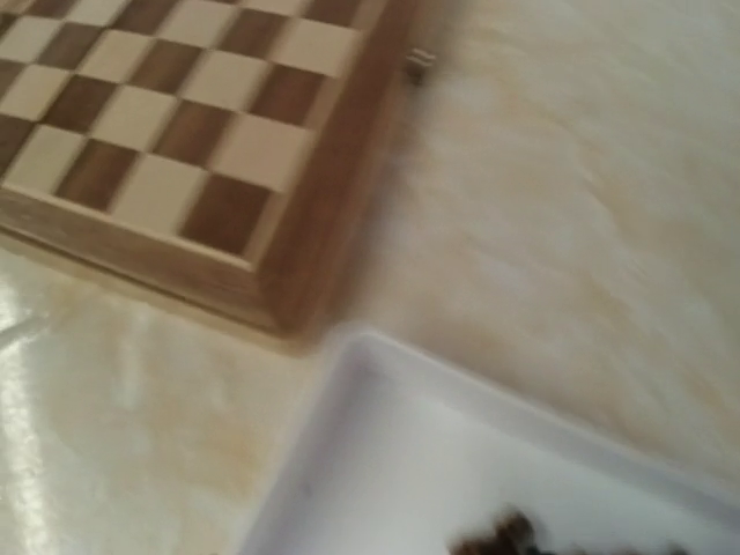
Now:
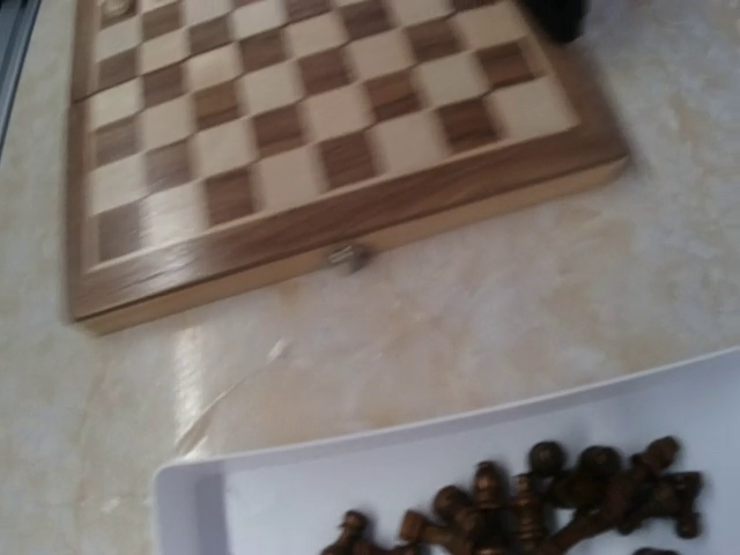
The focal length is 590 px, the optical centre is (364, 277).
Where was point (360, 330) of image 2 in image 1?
[24, 305]
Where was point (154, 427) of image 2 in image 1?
out of view
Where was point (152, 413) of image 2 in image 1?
out of view
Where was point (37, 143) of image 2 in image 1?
out of view
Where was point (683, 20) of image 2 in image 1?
out of view
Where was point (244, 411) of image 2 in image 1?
out of view
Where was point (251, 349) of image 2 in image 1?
out of view
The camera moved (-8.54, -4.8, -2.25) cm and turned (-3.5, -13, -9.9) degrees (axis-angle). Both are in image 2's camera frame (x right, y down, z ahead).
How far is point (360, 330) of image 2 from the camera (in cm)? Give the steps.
Same point in image 1: (24, 305)
Lens distortion: too large to triangulate
Estimated depth ≈ 27.8 cm
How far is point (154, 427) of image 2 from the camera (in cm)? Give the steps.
Same point in image 1: out of view, so can't triangulate
Estimated depth ≈ 27.6 cm
